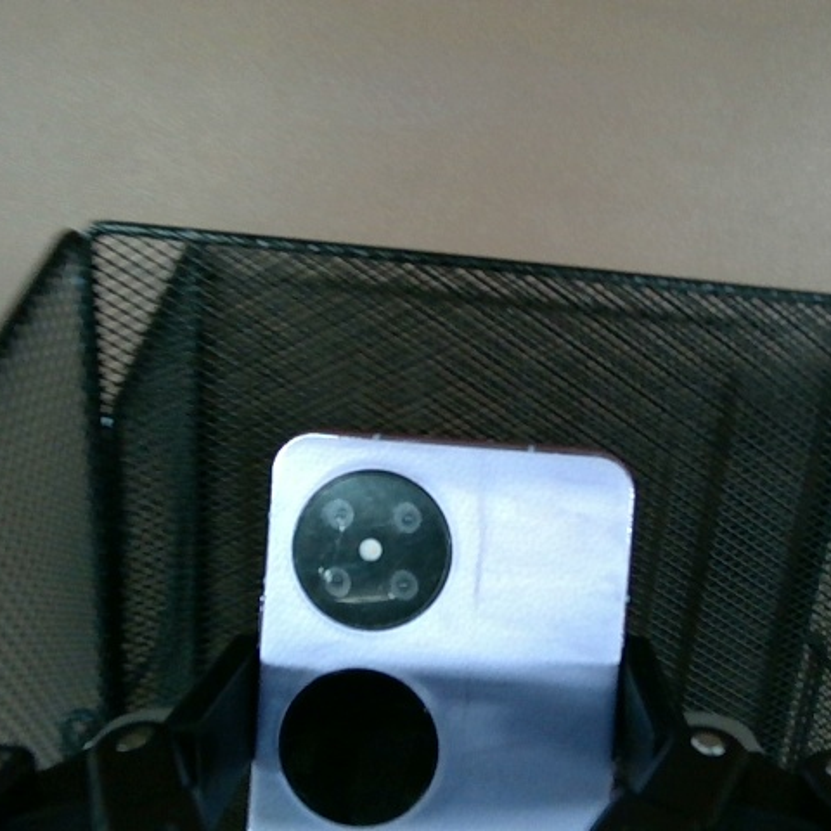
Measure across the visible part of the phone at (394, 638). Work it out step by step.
Physical size: about 7.2 cm
Edge pixels: (260, 630), (619, 652)
Apparent size = sqrt((619 - 260)^2 + (652 - 630)^2) = 360 px
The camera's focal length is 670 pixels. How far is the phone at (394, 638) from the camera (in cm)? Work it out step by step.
Distance = focal length * physical size / apparent size = 670 * 7.2 / 360 = 13.4 cm
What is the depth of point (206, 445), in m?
0.236
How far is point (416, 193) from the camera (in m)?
0.226
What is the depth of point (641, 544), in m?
0.256
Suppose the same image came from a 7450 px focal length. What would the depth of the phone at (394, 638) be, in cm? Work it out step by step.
Distance = focal length * physical size / apparent size = 7450 * 7.2 / 360 = 149.0 cm
